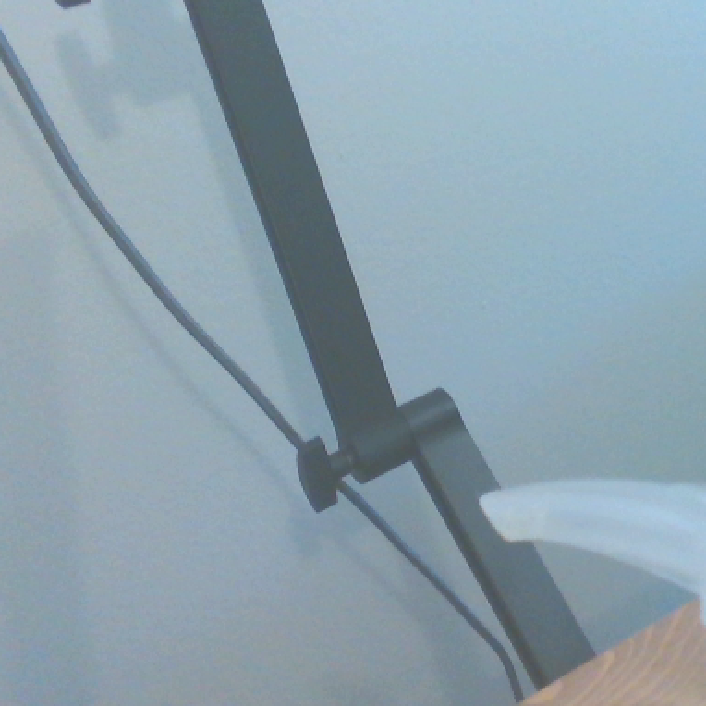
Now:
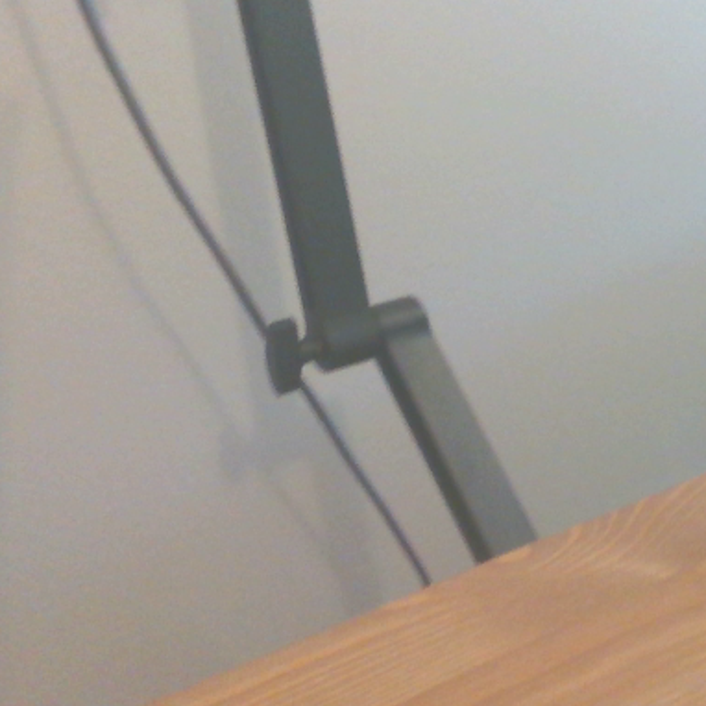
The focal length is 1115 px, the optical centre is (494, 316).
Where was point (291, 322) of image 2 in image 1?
[319, 441]
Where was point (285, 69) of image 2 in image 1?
[276, 200]
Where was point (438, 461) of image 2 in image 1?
[480, 563]
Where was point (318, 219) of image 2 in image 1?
[331, 339]
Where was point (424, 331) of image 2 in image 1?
[456, 426]
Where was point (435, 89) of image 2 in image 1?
[458, 140]
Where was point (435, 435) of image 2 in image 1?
[474, 538]
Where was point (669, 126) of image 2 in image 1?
out of view
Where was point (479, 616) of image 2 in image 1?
out of view
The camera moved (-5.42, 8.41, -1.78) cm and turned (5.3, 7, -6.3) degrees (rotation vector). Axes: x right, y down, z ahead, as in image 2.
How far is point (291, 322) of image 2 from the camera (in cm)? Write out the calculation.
Same point in image 1: (319, 441)
Lens distortion: small
Corrected for the turn = (319, 441) rotated by (-5.3, -7, 6.3) degrees = (153, 523)
Shift in y = 523 - 322 = 201 px
Pixels from centre = 523 - 316 = 207 px
Depth = (focal length × move down - pixels from centre × move ahead) / shift = (1115 × 8.41 - 207 × (-1.78)) / 201 = (9377.15 - (-368.46)) / 201 = 9745.61 / 201 = 48.5 cm
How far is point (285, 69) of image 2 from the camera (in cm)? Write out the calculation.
Same point in image 1: (276, 200)
Lens distortion: small
Corrected for the turn = (276, 200) rotated by (-5.3, -7, 6.3) degrees = (141, 270)
Shift in y = 270 - 69 = 201 px
Pixels from centre = 270 - 316 = -46 px
Depth = (focal length × move down - pixels from centre × move ahead) / shift = (1115 × 8.41 - (-46) × (-1.78)) / 201 = (9377.15 - 81.88) / 201 = 9295.27 / 201 = 46.2 cm
